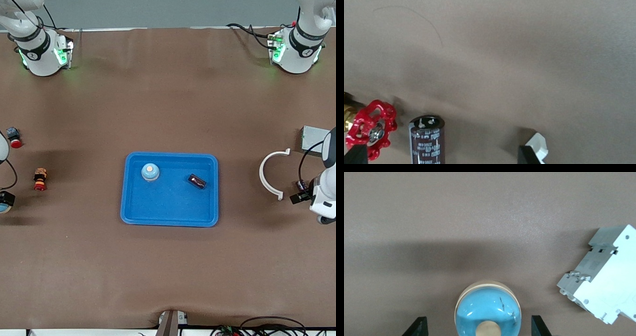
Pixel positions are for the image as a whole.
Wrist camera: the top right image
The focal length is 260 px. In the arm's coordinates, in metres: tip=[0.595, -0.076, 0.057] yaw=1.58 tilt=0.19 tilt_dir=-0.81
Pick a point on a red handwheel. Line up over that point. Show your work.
Red handwheel: at (355, 123)
Spot straight below the gripper: (456, 118)
Offset right in the image ≈ -0.070 m
Offset up in the image ≈ 0.013 m
Image right, in the arm's axes = (cos(yaw), sin(yaw)) = (cos(1.58), sin(1.58)) = (-0.009, 1.000)
Image up, in the arm's axes = (-sin(yaw), cos(yaw)) = (-1.000, -0.009)
Move = offset right · image right + offset up · image up = -0.070 · (-0.009, 1.000) + 0.013 · (-1.000, -0.009) = (-0.012, -0.070) m
Target = tip + move = (0.595, -0.076) + (-0.012, -0.070) = (0.583, -0.146) m
Distance to move = √((-0.012)² + (-0.070)²) = 0.071 m
Lined up before moving (within 0.02 m)? 0.071 ≥ 0.02, so no
